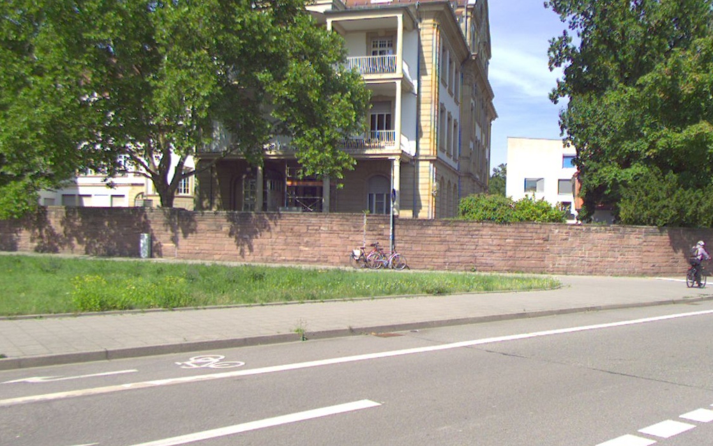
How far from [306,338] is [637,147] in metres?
25.8

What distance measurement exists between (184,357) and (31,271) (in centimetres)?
1177

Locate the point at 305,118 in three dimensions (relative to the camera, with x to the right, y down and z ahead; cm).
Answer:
(-223, -444, 2844)

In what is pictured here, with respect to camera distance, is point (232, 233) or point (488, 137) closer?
point (232, 233)

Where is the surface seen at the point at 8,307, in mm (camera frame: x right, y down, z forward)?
(-5778, 1356, 10716)

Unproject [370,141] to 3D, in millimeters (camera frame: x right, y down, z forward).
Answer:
(872, -4653, 38013)

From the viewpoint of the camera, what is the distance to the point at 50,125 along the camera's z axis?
2743 cm

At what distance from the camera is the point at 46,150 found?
27.2 m

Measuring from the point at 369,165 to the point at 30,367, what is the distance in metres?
34.1

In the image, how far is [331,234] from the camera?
1105 inches

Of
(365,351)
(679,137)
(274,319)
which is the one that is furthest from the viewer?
(679,137)

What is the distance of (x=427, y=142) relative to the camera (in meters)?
39.8

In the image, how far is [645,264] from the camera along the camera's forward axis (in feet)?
95.1

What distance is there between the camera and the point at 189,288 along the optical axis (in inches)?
565

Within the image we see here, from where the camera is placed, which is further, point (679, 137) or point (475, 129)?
point (475, 129)

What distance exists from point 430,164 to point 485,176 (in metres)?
24.7

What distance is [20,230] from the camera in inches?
1328

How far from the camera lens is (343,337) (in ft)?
33.9

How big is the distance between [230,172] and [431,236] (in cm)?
2054

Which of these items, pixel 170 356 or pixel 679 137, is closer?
pixel 170 356

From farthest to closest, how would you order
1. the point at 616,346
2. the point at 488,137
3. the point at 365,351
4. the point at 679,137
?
the point at 488,137 > the point at 679,137 > the point at 616,346 > the point at 365,351

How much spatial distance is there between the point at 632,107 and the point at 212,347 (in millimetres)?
27529

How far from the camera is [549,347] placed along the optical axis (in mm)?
9478
